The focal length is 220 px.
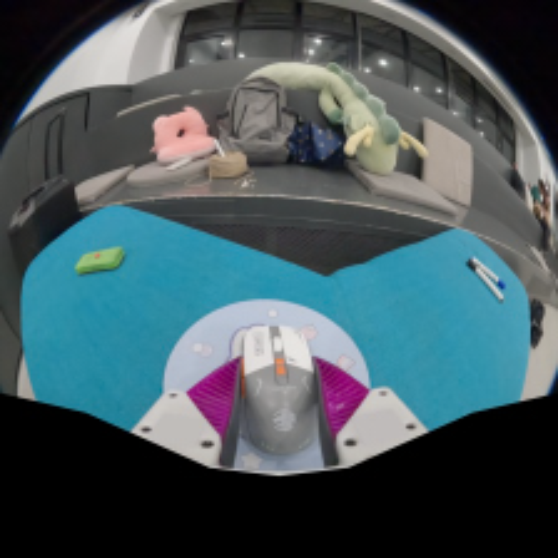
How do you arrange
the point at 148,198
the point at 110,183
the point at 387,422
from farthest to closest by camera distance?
the point at 110,183 > the point at 148,198 > the point at 387,422

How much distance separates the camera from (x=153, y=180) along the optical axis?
25.03 inches

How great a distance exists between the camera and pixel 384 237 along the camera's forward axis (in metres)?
0.636

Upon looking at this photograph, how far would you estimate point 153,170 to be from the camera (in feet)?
2.304

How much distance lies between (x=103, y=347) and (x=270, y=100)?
102.4 centimetres

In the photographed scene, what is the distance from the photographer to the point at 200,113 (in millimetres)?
799

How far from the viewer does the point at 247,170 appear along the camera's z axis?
785mm

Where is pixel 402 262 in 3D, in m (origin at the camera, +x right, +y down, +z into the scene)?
(0.230, -0.029, 0.361)

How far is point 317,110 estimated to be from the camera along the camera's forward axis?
2.674ft

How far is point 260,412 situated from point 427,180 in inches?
52.05

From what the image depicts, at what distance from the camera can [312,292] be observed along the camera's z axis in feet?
0.949

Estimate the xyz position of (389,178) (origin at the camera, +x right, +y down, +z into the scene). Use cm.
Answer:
(48.4, -43.8, 79.2)

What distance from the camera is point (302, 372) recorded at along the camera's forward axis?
5.41 inches

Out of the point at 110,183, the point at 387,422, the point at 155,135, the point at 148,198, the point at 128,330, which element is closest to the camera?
the point at 387,422

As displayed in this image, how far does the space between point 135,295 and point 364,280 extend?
33.8cm

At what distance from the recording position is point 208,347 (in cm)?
21.2

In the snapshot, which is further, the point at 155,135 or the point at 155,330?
the point at 155,135

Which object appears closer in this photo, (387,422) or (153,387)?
(387,422)

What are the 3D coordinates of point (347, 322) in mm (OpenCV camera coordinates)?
(82, 53, 250)

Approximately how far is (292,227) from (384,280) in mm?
369

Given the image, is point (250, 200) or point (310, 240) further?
point (310, 240)

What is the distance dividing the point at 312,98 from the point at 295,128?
22.9cm
